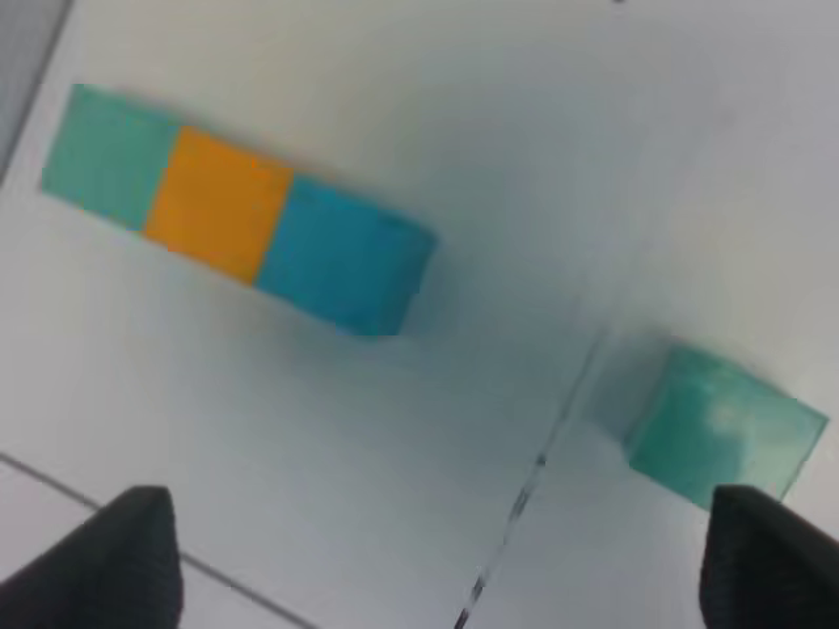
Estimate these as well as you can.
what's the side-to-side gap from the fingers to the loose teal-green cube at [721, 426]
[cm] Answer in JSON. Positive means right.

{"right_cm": 7.6}

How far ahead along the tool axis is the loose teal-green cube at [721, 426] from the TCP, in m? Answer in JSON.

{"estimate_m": 0.082}

